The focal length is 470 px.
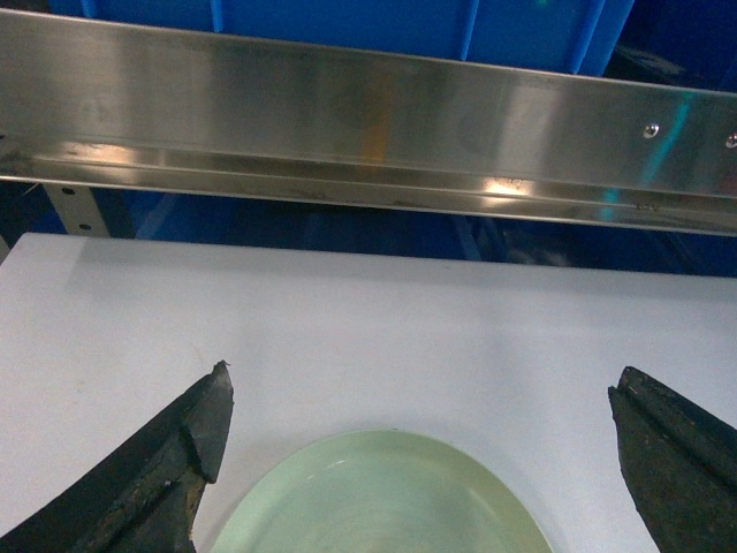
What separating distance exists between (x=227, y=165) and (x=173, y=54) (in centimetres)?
7.2

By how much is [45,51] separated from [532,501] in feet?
1.21

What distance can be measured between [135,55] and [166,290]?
16.7 cm

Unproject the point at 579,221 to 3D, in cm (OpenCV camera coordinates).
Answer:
(14.7, -5.1, 33.9)

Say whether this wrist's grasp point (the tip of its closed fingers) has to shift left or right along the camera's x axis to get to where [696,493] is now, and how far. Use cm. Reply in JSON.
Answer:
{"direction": "right", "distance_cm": 4.5}

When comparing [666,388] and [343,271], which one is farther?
[343,271]

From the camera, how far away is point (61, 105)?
259 millimetres

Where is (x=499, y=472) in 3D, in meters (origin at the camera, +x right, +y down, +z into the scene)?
(0.074, 0.112, 0.285)

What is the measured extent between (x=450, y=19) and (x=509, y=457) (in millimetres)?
258

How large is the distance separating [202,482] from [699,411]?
92 millimetres

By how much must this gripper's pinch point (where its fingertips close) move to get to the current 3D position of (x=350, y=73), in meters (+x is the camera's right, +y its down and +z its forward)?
(-0.024, -0.141, 0.149)

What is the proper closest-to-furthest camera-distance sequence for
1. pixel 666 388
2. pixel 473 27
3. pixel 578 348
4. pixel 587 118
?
pixel 666 388
pixel 473 27
pixel 587 118
pixel 578 348

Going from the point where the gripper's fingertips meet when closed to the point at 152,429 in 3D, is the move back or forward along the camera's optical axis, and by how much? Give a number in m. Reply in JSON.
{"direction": "back", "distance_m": 0.022}

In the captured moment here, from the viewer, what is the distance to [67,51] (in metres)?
0.24

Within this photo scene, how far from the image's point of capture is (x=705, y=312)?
40.7 centimetres

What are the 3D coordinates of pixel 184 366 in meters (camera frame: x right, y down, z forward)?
(-0.129, 0.050, 0.307)

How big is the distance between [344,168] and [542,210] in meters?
0.14

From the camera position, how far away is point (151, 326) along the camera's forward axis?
12.80 inches

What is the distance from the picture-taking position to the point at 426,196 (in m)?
0.32

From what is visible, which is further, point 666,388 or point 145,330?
point 145,330

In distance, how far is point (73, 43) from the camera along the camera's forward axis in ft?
0.78

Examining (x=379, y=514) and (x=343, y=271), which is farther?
(x=343, y=271)

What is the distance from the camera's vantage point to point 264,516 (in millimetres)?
245

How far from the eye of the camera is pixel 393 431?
27.2 cm

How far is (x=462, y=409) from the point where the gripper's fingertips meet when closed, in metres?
0.22

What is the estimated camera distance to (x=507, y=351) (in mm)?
349

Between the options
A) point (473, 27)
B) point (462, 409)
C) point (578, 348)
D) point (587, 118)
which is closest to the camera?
point (473, 27)
